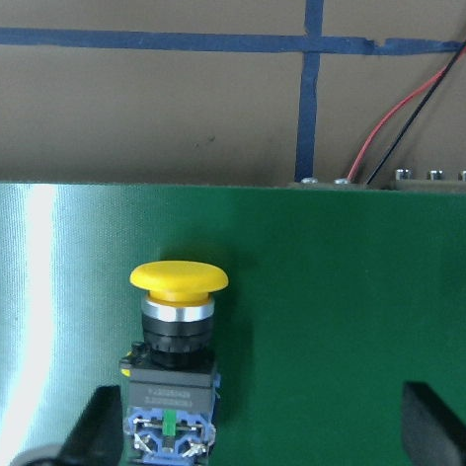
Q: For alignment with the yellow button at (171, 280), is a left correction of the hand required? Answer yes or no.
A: yes
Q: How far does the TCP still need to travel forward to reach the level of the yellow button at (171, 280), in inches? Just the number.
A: 1
